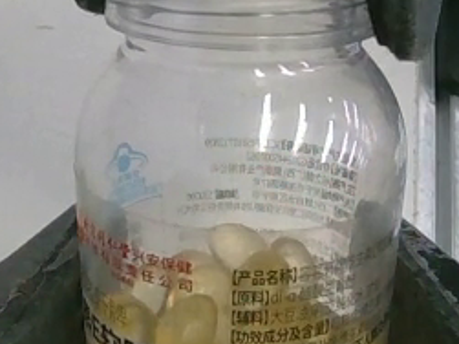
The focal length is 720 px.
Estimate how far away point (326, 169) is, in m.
0.093
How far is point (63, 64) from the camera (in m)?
0.293
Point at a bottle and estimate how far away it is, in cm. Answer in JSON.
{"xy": [240, 152], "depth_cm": 9.0}
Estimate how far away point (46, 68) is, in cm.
29.1
